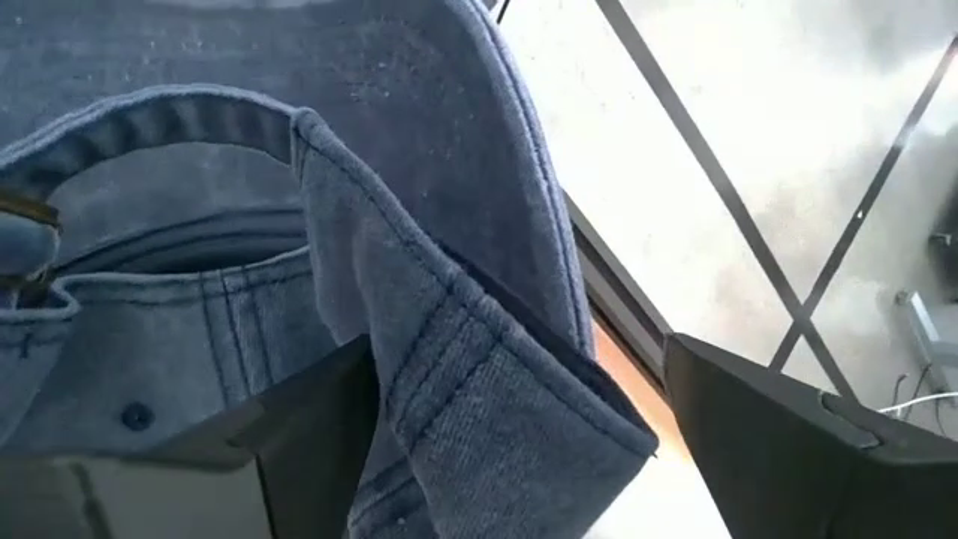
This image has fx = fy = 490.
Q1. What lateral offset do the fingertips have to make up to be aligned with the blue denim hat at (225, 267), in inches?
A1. Roughly 3 inches to the left for the blue denim hat at (225, 267).

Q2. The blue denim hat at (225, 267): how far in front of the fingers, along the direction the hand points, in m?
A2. It's 0.03 meters.

